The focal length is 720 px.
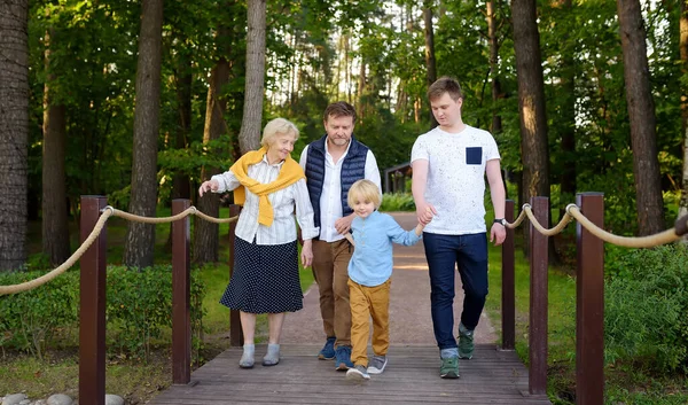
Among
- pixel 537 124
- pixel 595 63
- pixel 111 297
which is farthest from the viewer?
pixel 595 63

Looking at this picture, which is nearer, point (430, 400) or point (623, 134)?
point (430, 400)

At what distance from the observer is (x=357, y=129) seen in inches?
1844

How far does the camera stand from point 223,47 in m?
13.8

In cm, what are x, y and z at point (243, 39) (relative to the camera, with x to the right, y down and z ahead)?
(-200, -325, 1428)

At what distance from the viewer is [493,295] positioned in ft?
36.0

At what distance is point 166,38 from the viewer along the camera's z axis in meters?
14.3

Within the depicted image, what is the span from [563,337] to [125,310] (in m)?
4.26

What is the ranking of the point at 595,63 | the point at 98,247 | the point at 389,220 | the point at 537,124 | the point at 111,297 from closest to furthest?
1. the point at 98,247
2. the point at 389,220
3. the point at 111,297
4. the point at 537,124
5. the point at 595,63

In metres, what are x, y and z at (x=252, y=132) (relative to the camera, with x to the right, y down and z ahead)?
(-0.99, -0.76, 7.77)

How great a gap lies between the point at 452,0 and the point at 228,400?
15.7 m

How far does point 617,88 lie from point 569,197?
246cm

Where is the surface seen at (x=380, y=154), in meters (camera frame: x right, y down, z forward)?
(2.50, -3.33, 49.59)

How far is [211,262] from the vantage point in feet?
46.8

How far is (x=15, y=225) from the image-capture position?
7.54 meters

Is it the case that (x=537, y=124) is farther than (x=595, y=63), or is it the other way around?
(x=595, y=63)

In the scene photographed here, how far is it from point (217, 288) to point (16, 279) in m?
5.39

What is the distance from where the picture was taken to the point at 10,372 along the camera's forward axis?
19.8 feet

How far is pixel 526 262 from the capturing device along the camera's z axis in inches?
573

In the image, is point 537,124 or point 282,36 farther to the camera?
point 282,36

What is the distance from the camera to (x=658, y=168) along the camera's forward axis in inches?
386

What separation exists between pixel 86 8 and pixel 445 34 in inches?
464

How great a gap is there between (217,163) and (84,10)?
3447mm
